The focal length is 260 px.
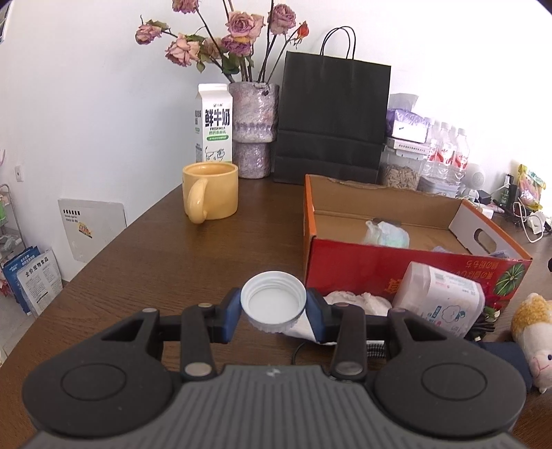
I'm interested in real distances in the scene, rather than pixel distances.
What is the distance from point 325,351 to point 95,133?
96.4 cm

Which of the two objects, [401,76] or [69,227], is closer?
[401,76]

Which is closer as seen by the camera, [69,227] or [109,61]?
[109,61]

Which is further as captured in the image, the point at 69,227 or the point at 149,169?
the point at 69,227

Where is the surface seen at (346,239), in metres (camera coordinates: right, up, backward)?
(0.110, -0.014, -0.381)

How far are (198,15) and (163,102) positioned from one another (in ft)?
0.95

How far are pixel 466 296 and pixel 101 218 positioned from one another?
1104 millimetres

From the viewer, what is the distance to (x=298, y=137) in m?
0.57

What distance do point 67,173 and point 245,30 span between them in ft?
2.97

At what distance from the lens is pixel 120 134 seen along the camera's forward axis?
709 millimetres

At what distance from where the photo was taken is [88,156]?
0.75 meters

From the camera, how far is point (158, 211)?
1.420 ft

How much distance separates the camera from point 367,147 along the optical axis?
558 mm

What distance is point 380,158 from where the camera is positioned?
22.18 inches

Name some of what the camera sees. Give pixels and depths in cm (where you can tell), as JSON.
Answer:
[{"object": "brown wooden counter", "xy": [145, 276], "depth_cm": 27.2}, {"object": "crumpled white cloth", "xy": [358, 300]}, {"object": "white cap", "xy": [273, 300], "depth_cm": 13.7}, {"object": "plush toy", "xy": [531, 332]}, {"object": "yellow mug", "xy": [210, 192], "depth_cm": 38.4}, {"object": "white plastic bottle", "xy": [443, 300], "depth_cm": 18.3}]

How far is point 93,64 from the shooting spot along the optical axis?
1.946 feet

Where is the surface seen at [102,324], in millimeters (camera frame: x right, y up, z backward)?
(-168, -91, -198)

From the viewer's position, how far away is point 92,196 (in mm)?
827
